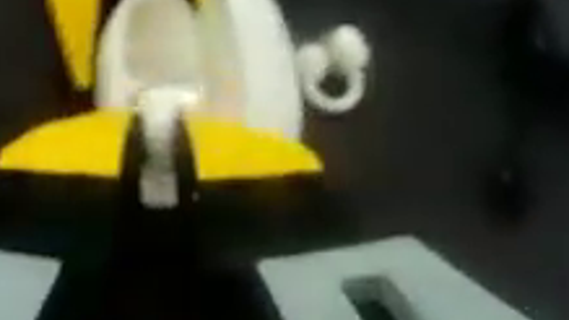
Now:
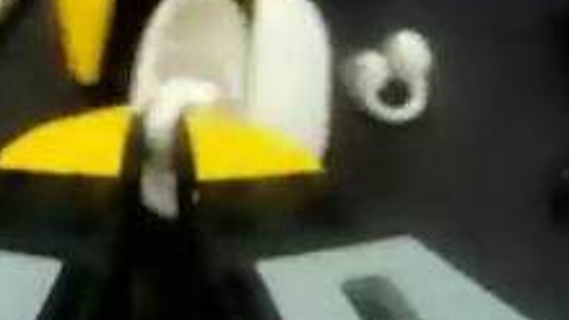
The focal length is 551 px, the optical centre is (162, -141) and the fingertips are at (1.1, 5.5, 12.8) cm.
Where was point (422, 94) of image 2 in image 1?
[359, 86]
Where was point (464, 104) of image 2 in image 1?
[399, 98]
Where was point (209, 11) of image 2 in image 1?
[163, 12]
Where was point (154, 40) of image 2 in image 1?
[115, 39]
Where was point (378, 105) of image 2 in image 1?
[318, 95]
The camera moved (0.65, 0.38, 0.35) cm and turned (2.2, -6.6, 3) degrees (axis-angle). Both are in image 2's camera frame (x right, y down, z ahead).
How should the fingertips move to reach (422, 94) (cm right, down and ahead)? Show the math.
In image 1: (359, 86)
Lens distortion: too large to triangulate
Estimated depth: about 15.5 cm
Right of the camera: about 8.6 cm
Down from the camera: about 7.8 cm
Offset = (right, down, depth) - fingertips = (8.6, 7.8, 15.5) - (1.1, 5.5, 12.8) = (7.5, 2.3, 2.7) cm
If I closed now, would that point be between the fingertips? no
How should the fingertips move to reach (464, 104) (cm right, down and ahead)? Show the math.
In image 1: (399, 98)
Lens distortion: too large to triangulate
Estimated depth: about 16.0 cm
Right of the camera: about 10.7 cm
Down from the camera: about 8.7 cm
Offset = (right, down, depth) - fingertips = (10.7, 8.7, 16.0) - (1.1, 5.5, 12.8) = (9.6, 3.2, 3.2) cm
If I closed now, would that point be between the fingertips? no
